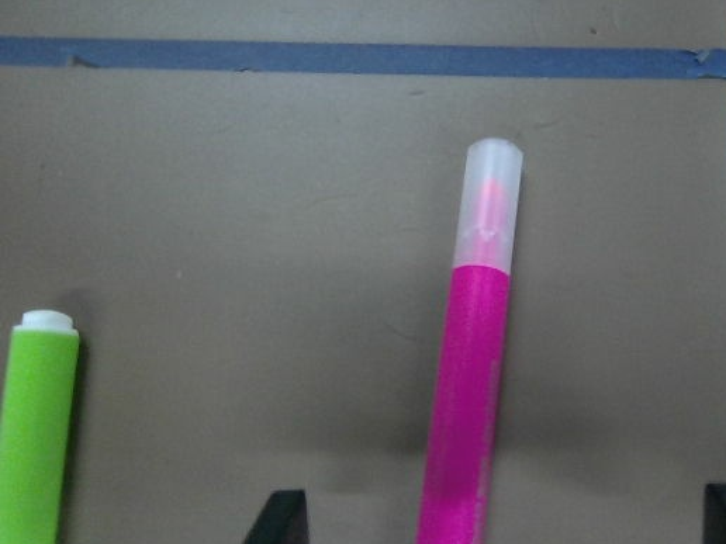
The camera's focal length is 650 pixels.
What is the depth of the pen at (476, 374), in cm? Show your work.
Physical size: about 1.5 cm
Opposite edges: (439, 370), (498, 377)
Size in the image = sqrt((498 - 439)^2 + (377 - 370)^2) = 59 px
Distance = focal length * physical size / size in the image = 650 * 1.5 / 59 = 16.5 cm
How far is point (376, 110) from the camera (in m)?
0.19
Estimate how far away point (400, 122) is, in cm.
19.1
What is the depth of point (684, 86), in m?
0.19
